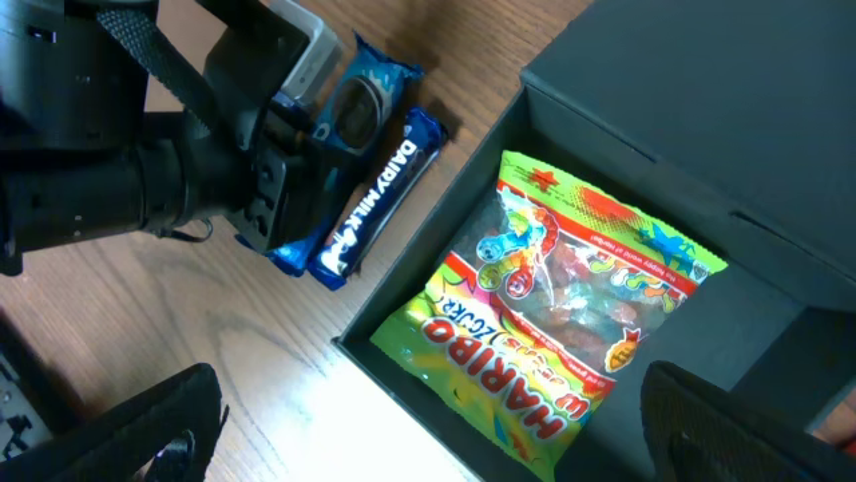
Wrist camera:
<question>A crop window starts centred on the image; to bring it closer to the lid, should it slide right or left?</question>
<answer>Right.</answer>
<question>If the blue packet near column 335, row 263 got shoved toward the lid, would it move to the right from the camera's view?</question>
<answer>Yes.</answer>
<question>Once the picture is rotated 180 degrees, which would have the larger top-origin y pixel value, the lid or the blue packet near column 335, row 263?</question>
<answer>The lid.</answer>
